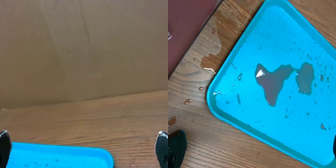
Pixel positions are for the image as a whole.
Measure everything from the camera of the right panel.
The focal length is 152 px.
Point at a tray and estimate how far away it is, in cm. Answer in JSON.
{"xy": [329, 108], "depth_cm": 42.3}
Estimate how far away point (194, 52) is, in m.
0.281
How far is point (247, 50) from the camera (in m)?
0.323
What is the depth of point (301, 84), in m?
0.382
